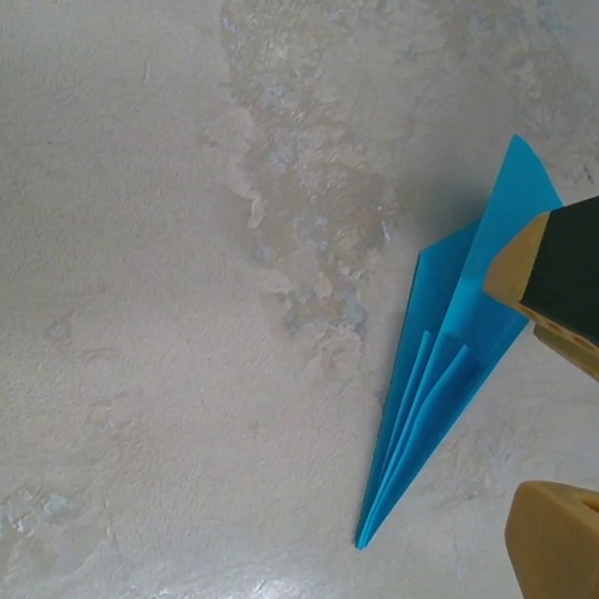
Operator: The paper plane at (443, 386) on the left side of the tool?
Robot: no
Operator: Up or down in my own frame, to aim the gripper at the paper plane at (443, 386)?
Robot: down
